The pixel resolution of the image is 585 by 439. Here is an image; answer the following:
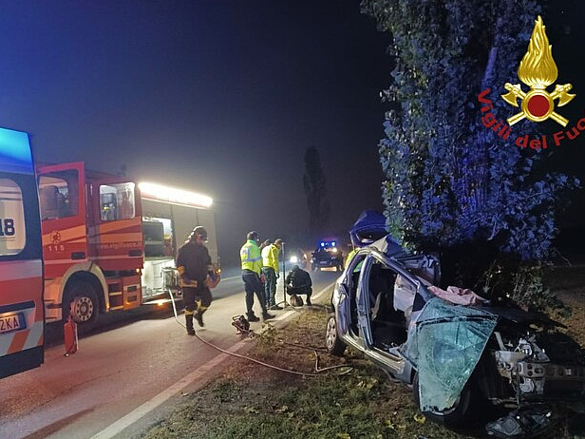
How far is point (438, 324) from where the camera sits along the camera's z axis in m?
4.20

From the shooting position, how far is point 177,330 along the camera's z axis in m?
9.27

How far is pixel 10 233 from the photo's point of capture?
5.51m

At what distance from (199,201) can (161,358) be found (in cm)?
808

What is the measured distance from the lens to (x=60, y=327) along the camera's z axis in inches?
382

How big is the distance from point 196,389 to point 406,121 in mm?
4093

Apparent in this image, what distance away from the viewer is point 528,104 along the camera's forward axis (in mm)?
5674

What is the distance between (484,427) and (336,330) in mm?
2698

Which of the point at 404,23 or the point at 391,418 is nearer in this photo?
the point at 391,418

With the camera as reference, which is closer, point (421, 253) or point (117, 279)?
point (421, 253)

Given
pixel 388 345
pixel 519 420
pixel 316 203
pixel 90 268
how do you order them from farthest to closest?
pixel 316 203 → pixel 90 268 → pixel 388 345 → pixel 519 420

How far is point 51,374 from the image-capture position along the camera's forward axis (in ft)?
21.1

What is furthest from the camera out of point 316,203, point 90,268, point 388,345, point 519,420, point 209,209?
point 316,203

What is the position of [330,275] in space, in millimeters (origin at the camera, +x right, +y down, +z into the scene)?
(1731, 2569, 23205)

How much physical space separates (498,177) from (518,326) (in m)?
2.25

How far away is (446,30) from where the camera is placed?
5.92m

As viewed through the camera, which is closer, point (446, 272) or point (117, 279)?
point (446, 272)

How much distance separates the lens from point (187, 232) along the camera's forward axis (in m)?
13.7

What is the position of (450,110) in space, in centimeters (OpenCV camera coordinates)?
(185, -127, 590)

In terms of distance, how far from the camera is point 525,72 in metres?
5.63

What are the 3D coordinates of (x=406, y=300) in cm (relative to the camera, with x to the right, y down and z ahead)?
(131, 93, 575)

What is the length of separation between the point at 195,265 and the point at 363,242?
288 centimetres

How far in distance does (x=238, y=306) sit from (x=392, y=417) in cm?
817
